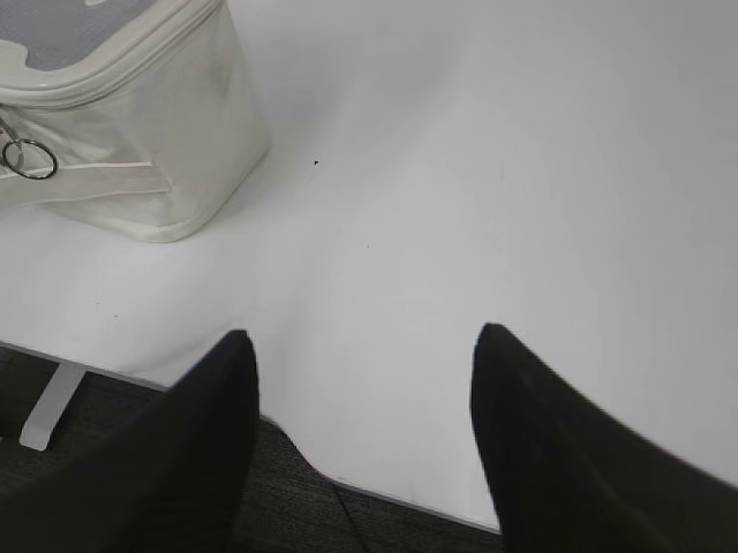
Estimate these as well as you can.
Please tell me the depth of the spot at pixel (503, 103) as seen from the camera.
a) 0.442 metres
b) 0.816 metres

a) 0.442 metres

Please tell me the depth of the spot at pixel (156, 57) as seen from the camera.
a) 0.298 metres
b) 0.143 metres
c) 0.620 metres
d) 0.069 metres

a) 0.298 metres

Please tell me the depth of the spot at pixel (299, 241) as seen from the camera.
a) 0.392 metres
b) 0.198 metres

a) 0.392 metres

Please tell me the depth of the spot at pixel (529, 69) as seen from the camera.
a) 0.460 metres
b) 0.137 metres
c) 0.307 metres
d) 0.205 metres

a) 0.460 metres

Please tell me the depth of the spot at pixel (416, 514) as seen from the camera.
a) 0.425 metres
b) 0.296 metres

b) 0.296 metres

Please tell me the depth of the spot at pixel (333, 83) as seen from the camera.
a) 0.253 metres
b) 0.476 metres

b) 0.476 metres

